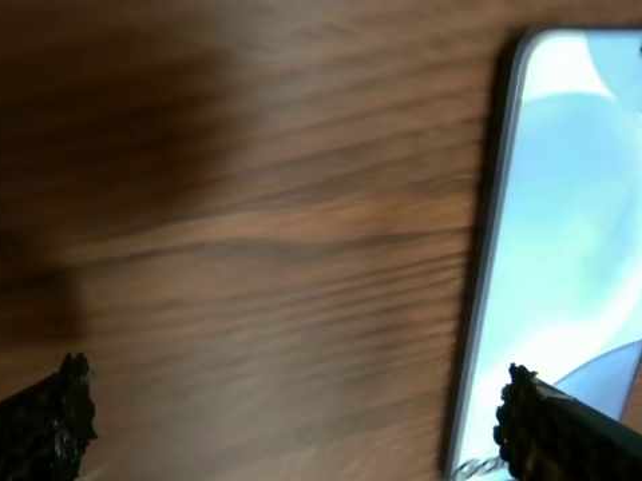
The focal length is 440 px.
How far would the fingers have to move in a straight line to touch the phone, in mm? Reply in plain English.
The gap from the gripper tips to the phone is around 111mm.
